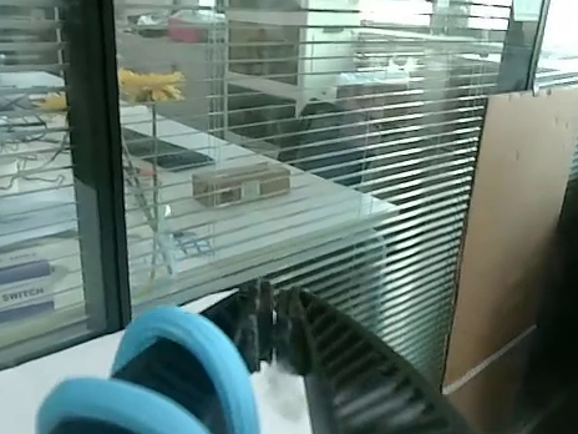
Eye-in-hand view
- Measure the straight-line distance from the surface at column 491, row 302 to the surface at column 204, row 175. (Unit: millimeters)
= 843
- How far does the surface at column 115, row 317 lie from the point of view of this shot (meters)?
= 0.721
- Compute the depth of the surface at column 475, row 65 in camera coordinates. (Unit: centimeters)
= 105.5
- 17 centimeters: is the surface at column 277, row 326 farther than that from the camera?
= No.
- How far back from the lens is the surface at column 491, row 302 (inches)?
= 51.5
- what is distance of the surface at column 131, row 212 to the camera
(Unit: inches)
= 27.9
